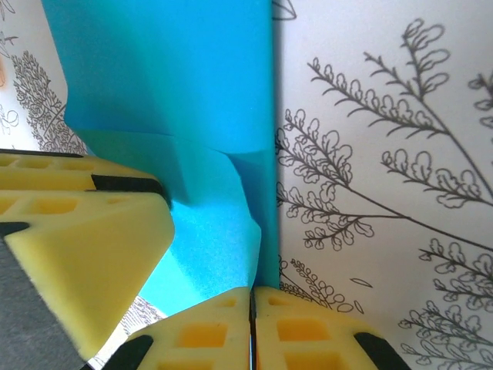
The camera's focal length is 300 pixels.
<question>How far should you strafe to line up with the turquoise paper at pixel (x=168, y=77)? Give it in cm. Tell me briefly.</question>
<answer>Roughly 2.2 cm left.</answer>
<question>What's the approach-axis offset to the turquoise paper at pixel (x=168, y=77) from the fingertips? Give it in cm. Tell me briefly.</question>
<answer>About 1.4 cm, forward only.</answer>
